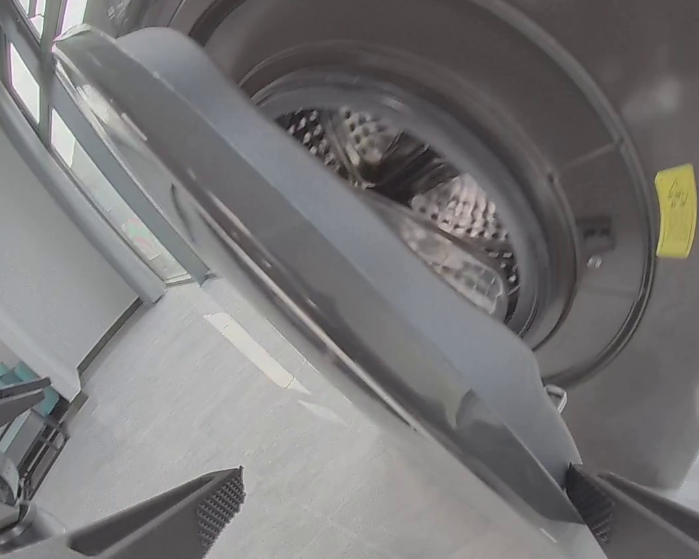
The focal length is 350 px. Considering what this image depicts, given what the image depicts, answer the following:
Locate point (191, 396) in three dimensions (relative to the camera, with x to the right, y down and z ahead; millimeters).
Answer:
(-667, 476, 1356)

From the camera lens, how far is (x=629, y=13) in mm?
89

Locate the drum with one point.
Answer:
[396, 172]

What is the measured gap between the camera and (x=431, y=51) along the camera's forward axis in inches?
6.09

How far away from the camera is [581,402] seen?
0.279 m

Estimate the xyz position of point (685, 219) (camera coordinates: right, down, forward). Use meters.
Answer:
(0.167, -0.033, 0.126)

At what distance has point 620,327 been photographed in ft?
0.655

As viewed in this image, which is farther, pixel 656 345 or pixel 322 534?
pixel 322 534

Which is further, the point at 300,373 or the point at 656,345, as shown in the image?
the point at 300,373

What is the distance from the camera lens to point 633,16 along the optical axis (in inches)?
3.48

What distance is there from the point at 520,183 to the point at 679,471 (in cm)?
42.2

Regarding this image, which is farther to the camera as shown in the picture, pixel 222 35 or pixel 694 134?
pixel 222 35

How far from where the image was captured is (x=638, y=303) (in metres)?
0.178

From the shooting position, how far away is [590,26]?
102mm

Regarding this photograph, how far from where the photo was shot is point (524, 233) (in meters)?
0.200

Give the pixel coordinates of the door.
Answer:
[316, 240]

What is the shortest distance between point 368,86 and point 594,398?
321 mm

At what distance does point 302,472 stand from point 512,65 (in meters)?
0.855

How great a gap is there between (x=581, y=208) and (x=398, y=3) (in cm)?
14.5
